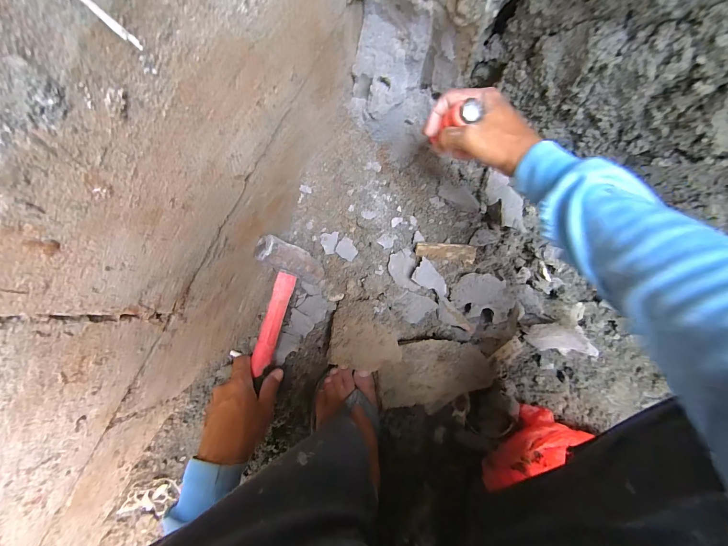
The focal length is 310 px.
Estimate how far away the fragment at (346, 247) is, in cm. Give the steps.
Endpoints: (338, 241), (355, 257)
Actual size: about 3.8 cm
Apparent size = sqrt((355 - 338)^2 + (257 - 241)^2) = 23 px
Distance = focal length * actual size / apparent size = 310 * 3.8 / 23 = 51.2 cm
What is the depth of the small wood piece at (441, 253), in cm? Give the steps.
Endpoints: (414, 249), (476, 255)
Actual size: about 10.0 cm
Apparent size = sqrt((476 - 414)^2 + (255 - 249)^2) = 62 px
Distance = focal length * actual size / apparent size = 310 * 10.0 / 62 = 50.0 cm
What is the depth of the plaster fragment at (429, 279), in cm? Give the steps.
Endpoints: (413, 271), (447, 293)
Actual size: about 6.4 cm
Apparent size = sqrt((447 - 413)^2 + (293 - 271)^2) = 40 px
Distance = focal length * actual size / apparent size = 310 * 6.4 / 40 = 49.6 cm
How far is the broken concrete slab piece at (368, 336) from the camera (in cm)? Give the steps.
Endpoints: (327, 351), (401, 351)
Actual size: about 11.6 cm
Apparent size = 401 - 327 = 74 px
Distance = focal length * actual size / apparent size = 310 * 11.6 / 74 = 48.6 cm
